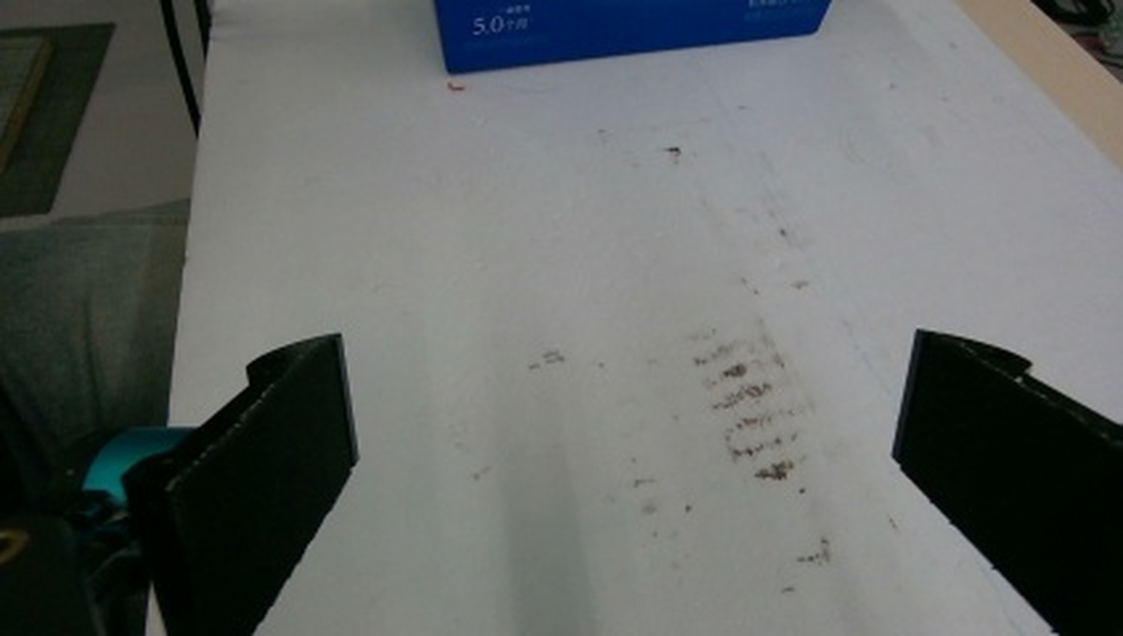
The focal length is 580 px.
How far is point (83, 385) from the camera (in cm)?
33.5
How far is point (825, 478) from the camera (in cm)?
23.2
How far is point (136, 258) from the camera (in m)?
0.37
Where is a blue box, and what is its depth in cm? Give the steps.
Position in the image: (623, 30)
Opposite edges: (440, 37), (774, 37)
Size in pixels = 774 - 440 = 334 px
True size ≈ 21.4 cm
Depth = focal length × true size / size in pixels = 580 × 21.4 / 334 = 37.2 cm
